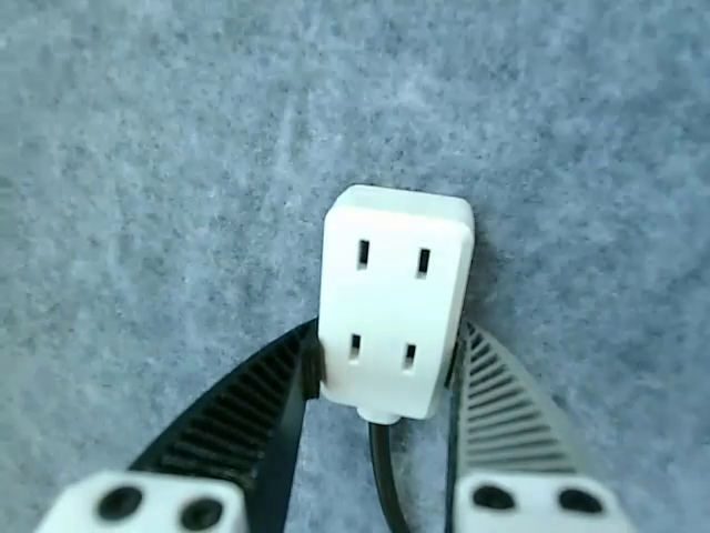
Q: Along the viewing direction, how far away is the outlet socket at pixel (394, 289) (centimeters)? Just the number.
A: 9.6
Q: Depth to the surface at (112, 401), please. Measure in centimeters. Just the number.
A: 13.5
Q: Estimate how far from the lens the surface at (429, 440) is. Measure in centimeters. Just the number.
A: 12.8
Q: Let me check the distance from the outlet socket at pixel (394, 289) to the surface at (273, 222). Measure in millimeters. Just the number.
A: 33
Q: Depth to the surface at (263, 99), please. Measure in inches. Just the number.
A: 4.0
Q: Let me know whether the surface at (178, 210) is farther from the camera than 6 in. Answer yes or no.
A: No.
